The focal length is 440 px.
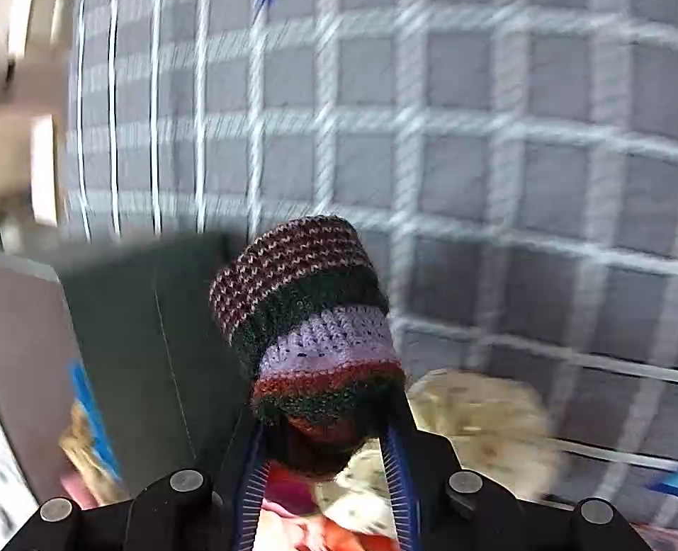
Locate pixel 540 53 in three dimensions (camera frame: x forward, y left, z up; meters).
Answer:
(0.141, -0.079, 0.086)

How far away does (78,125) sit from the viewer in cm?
26.9

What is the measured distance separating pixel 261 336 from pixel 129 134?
0.704ft

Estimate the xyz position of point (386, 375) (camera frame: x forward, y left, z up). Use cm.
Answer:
(10.1, -1.1, -2.4)

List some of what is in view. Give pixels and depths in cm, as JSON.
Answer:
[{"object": "striped knit sleeve", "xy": [314, 327], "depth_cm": 10.1}]

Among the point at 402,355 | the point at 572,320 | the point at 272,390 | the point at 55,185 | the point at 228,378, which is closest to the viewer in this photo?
the point at 272,390

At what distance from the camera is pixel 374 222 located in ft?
0.630

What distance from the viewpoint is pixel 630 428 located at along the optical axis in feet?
0.508

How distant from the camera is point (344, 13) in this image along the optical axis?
0.567ft

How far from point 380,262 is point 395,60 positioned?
0.090m

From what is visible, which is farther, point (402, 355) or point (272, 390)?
point (402, 355)

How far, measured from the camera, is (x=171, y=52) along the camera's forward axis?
221 millimetres

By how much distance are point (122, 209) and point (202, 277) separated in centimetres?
9.6

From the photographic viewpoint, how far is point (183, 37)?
0.215m

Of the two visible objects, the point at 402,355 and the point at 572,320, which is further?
the point at 402,355

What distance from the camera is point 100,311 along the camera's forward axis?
16.9cm

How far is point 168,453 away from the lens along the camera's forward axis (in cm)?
20.4

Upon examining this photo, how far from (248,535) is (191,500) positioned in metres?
0.013
